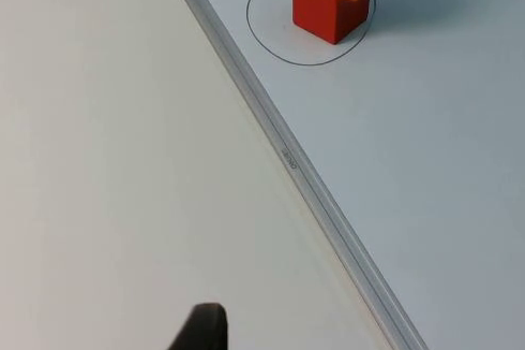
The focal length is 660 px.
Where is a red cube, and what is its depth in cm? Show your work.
Pixel: (327, 15)
Opposite edges: (292, 5), (367, 16)
Apparent size = sqrt((367 - 292)^2 + (16 - 5)^2) = 76 px
Physical size: about 6.8 cm
Depth = focal length * physical size / apparent size = 660 * 6.8 / 76 = 59.1 cm
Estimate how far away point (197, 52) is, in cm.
60.0
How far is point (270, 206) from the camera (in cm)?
47.9
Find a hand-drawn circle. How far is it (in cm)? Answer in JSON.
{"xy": [289, 42], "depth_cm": 59.5}
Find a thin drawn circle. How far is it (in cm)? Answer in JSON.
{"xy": [373, 6], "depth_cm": 62.3}
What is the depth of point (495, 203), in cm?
46.7
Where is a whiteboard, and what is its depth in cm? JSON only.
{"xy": [449, 132], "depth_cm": 51.4}
